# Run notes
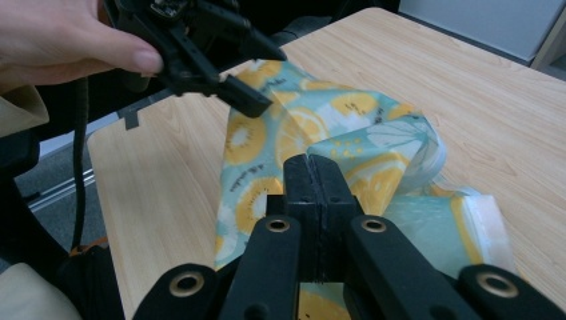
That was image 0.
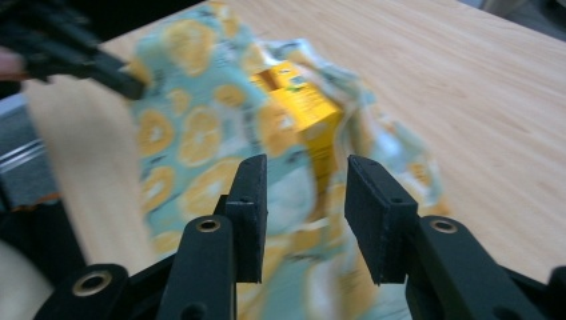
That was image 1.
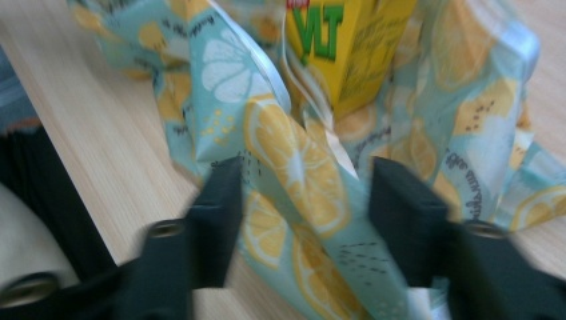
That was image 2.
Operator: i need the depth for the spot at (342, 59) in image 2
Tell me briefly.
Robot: Its depth is about 0.161 metres.
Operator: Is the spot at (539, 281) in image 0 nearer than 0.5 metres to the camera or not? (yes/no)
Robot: yes
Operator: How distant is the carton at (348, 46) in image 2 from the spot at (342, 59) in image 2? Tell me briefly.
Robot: That's roughly 0.009 metres.
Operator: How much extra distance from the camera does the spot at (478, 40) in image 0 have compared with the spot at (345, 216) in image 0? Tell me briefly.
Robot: The spot at (478, 40) in image 0 sits 1.292 metres further back.
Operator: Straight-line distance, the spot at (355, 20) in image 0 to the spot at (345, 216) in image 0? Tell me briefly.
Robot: That's roughly 0.589 metres.
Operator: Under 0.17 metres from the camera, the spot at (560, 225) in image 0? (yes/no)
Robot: no
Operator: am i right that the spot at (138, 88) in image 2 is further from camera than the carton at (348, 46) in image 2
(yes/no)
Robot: yes
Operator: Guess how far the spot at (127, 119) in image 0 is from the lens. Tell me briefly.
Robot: Depth: 0.464 metres.
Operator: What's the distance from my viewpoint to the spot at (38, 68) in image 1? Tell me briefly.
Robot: It's about 0.199 metres away.
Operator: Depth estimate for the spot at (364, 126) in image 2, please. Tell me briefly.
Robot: Approximately 0.209 metres.
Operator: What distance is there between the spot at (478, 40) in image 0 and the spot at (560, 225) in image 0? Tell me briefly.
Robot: Roughly 1.435 metres in a straight line.
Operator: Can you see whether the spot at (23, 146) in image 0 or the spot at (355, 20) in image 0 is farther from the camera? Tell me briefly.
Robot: I think the spot at (355, 20) in image 0.
